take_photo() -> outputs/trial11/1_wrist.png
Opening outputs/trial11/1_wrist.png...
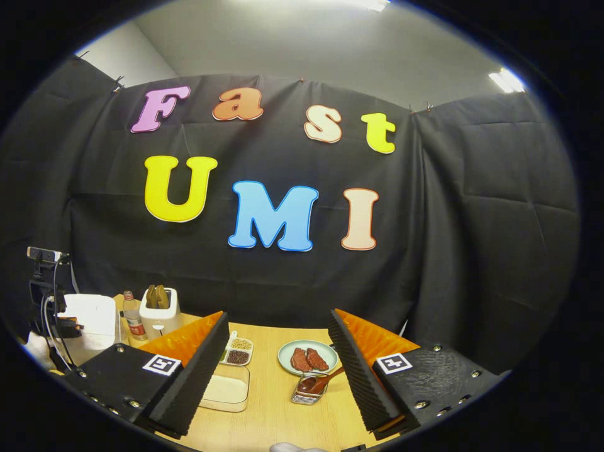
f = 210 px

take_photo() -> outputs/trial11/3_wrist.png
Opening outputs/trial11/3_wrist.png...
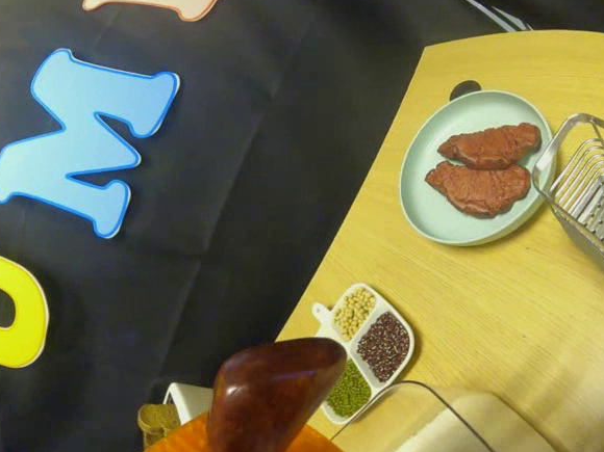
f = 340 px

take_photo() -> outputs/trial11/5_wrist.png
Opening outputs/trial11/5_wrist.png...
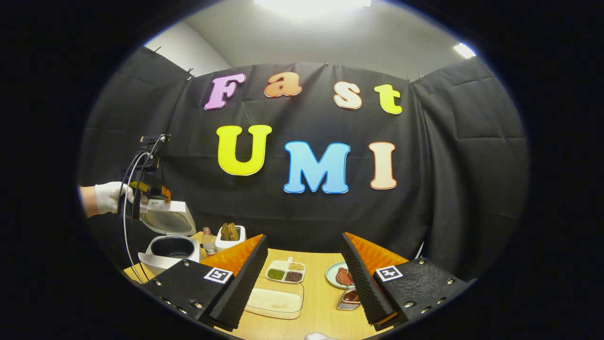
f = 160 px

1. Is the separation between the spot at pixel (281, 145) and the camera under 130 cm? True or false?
True
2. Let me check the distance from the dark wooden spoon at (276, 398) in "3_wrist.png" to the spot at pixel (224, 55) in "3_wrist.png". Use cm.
60.1 cm
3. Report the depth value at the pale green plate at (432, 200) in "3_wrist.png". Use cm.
37.6 cm
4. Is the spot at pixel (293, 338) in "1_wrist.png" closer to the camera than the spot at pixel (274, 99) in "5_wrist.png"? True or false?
True
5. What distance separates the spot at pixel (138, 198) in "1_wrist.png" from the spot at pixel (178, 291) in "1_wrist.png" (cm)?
49.5 cm
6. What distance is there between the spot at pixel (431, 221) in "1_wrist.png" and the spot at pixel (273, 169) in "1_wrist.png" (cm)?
76.6 cm
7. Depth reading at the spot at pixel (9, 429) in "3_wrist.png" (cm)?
43.8 cm
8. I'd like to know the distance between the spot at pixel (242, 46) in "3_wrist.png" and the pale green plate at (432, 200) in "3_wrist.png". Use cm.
43.0 cm
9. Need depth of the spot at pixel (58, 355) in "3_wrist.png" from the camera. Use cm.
49.4 cm
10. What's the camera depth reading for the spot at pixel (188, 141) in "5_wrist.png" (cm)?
76.1 cm
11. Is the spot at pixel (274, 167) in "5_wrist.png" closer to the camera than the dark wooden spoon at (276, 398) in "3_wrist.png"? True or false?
False
